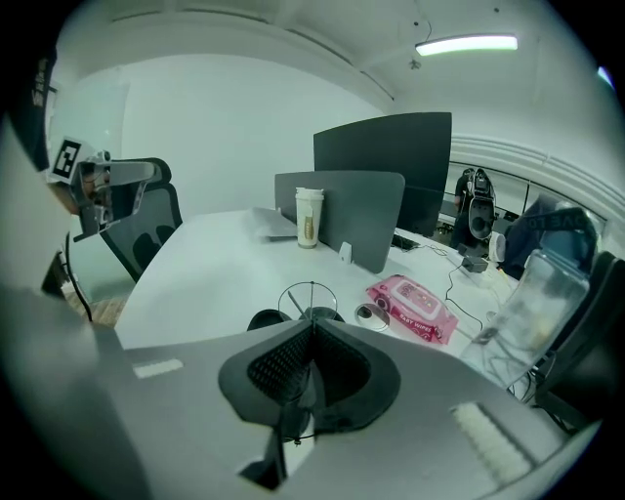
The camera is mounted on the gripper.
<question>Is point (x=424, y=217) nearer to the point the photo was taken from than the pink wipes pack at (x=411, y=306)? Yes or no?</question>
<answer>no</answer>
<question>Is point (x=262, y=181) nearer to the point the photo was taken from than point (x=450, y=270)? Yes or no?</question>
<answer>no</answer>
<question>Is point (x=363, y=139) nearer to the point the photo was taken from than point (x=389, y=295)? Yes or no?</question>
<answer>no</answer>
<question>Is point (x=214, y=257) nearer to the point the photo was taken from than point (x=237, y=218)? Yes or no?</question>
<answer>yes</answer>
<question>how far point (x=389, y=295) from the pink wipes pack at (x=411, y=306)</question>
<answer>around 4.6 centimetres</answer>
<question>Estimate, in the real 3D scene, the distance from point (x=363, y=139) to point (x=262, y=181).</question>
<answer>around 124.3 centimetres</answer>
